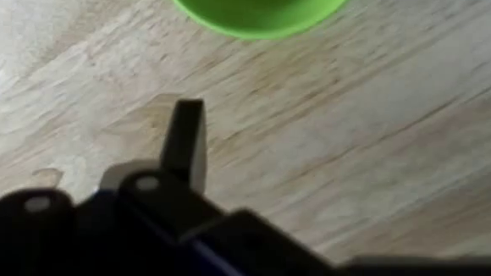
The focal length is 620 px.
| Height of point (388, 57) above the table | 0 cm. |
